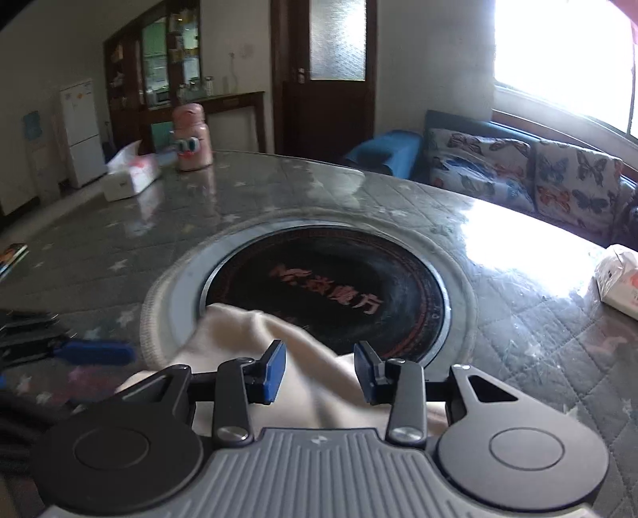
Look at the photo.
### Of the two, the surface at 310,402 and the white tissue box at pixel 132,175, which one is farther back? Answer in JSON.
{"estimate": "white tissue box at pixel 132,175"}

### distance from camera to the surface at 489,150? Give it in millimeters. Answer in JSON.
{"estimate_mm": 1330}

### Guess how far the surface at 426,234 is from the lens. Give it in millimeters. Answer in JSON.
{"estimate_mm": 353}

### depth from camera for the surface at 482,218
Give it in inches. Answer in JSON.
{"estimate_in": 15.6}

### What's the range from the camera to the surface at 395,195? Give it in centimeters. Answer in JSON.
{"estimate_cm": 44.9}

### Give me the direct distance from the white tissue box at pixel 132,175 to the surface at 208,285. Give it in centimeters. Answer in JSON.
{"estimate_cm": 36.6}

